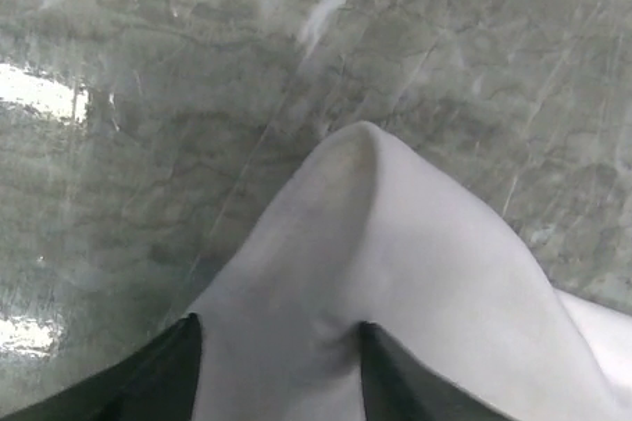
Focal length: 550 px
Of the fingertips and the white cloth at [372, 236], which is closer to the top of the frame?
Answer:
The white cloth at [372, 236] is closer to the top edge than the fingertips.
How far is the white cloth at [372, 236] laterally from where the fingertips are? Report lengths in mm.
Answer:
25 mm right, roughly.
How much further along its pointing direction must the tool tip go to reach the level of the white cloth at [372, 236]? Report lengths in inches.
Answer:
Something like 0.8 in.
